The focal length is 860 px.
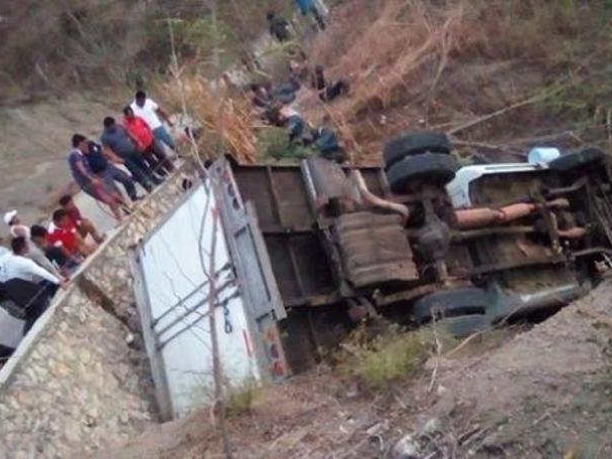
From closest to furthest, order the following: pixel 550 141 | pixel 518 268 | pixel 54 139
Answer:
pixel 518 268, pixel 550 141, pixel 54 139

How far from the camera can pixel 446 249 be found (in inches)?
256

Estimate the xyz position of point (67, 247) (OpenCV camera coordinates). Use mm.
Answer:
(-2586, 191, 9344)

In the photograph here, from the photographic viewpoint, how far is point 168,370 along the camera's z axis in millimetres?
7609

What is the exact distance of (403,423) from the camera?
4.28 meters

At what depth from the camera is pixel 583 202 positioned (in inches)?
308

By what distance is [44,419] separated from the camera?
7.41 metres

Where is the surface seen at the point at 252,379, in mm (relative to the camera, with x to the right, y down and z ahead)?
(-368, 1027, 5854)

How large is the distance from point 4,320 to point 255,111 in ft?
13.3

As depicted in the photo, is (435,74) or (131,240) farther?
(435,74)

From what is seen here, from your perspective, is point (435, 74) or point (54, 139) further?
point (54, 139)

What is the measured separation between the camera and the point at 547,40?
1080cm

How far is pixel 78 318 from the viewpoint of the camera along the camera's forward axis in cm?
846

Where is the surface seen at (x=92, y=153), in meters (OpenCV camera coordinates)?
(-2.52, -0.90, 10.15)

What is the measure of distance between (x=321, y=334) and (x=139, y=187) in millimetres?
5239

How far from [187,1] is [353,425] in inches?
729

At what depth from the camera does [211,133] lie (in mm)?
9462

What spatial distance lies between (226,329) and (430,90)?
5992mm

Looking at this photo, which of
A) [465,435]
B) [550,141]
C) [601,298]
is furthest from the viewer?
[550,141]

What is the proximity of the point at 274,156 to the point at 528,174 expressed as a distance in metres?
2.96

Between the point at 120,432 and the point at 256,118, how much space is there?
4677 millimetres

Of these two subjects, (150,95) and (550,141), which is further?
(150,95)

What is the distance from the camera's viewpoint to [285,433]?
4877mm
